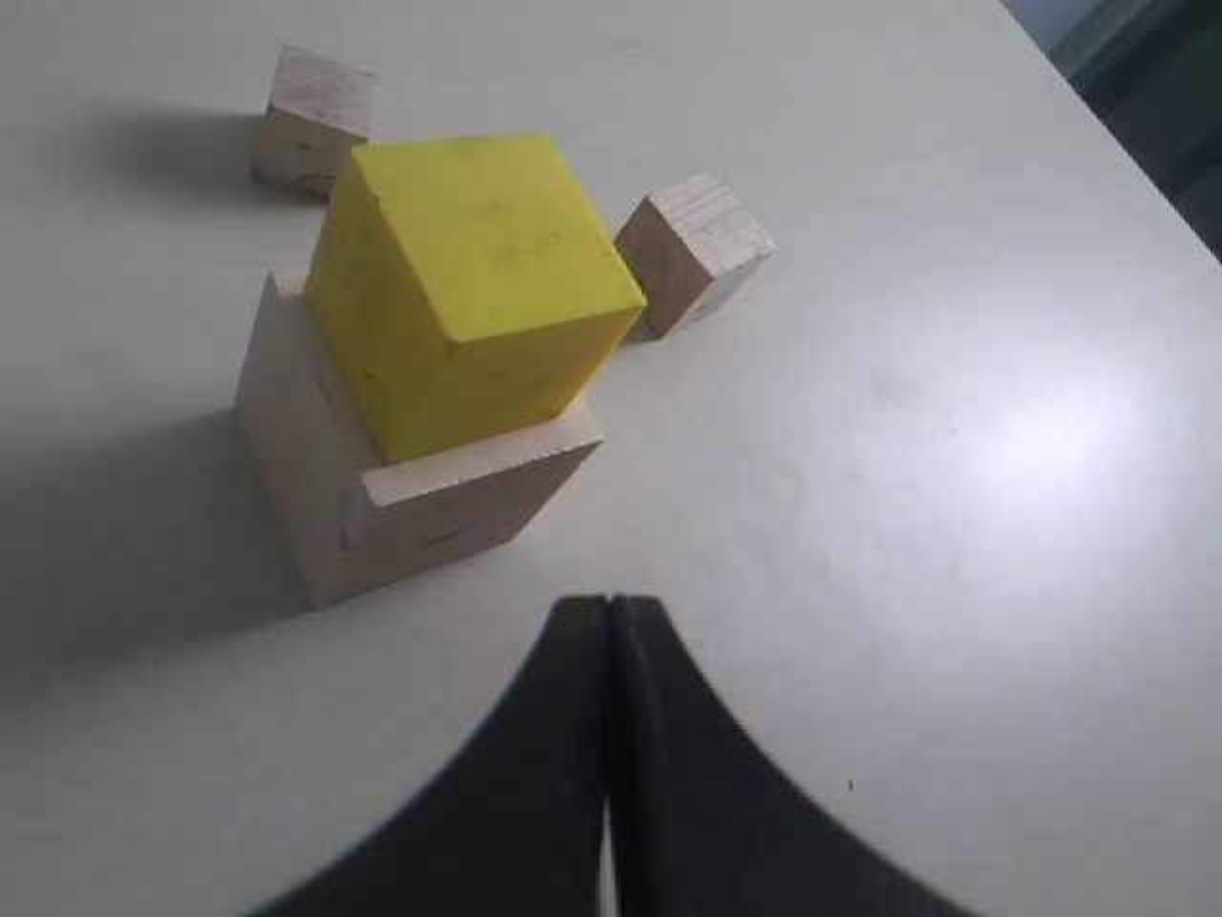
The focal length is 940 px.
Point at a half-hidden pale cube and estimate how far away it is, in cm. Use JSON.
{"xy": [367, 524], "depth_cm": 25.5}
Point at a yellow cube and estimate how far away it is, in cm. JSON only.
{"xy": [472, 291], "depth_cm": 21.9}
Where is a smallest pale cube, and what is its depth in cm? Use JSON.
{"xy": [690, 243], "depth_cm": 41.2}
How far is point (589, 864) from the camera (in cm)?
6.3
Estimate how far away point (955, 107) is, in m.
0.706
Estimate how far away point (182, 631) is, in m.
0.286
